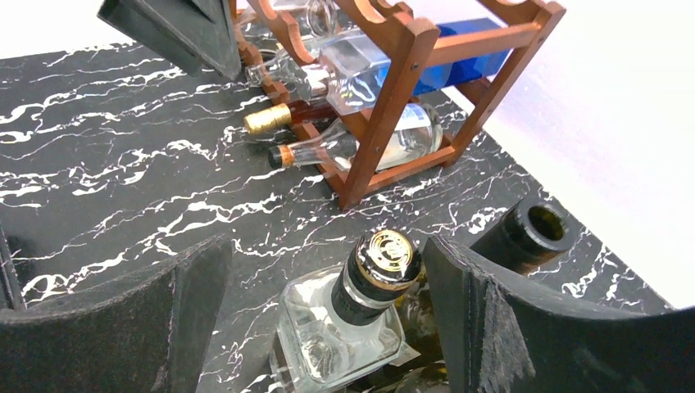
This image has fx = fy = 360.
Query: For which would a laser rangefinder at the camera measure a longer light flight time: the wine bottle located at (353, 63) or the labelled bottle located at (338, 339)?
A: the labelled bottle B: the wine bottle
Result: B
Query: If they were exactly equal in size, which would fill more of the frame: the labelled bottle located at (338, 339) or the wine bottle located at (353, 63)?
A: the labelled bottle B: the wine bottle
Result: A
